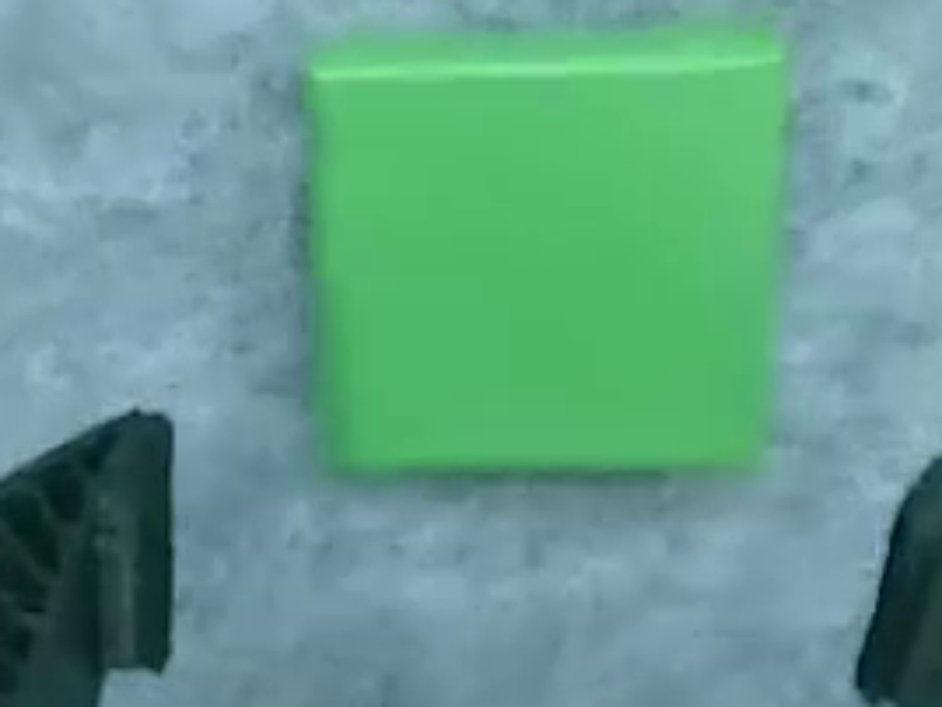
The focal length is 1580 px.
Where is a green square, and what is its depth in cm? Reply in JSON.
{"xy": [537, 208], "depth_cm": 11.7}
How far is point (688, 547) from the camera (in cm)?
13.5
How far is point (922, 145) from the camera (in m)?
0.124
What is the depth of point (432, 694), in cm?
14.0
